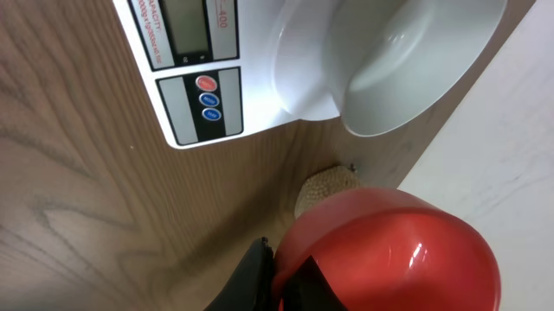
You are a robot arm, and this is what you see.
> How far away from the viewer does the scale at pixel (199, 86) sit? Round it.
Approx. 0.19 m
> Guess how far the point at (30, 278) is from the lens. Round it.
Approx. 0.30 m
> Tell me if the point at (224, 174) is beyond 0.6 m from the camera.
No
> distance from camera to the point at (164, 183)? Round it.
Approx. 0.28 m
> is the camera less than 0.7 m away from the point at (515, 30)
Yes
